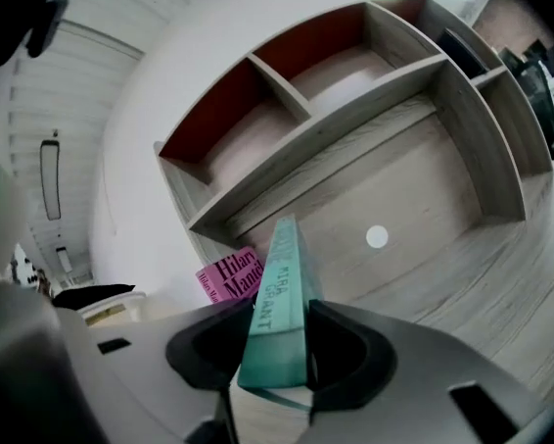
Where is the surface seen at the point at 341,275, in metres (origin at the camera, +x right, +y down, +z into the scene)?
(0.150, 0.125, 0.316)

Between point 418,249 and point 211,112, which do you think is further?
point 211,112

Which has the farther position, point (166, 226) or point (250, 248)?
point (166, 226)

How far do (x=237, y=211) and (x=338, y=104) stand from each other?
303 millimetres

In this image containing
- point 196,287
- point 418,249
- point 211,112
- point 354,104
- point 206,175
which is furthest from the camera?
point 196,287

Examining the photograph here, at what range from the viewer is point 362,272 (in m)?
0.299

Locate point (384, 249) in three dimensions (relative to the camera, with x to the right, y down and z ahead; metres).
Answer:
(0.236, 0.058, 0.279)

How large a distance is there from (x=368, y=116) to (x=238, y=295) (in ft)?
1.391

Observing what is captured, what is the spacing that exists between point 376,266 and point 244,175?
1.081 feet

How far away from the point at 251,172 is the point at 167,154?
10.68 inches

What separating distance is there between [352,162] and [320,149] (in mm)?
74

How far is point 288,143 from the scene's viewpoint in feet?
0.654

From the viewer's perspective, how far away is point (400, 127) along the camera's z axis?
9.03 inches

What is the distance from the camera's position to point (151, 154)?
514mm

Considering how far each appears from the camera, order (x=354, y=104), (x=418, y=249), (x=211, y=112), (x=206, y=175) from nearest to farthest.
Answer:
(x=354, y=104)
(x=418, y=249)
(x=211, y=112)
(x=206, y=175)

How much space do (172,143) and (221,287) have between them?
13.69 inches

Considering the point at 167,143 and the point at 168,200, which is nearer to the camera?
the point at 167,143

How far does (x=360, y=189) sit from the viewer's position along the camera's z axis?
0.935 ft

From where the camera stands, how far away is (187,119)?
0.265 metres

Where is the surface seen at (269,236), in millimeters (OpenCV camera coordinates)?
(-18, 36, 366)

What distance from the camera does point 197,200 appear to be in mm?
345

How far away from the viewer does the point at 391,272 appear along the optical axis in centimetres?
27.6

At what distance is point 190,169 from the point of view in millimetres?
381
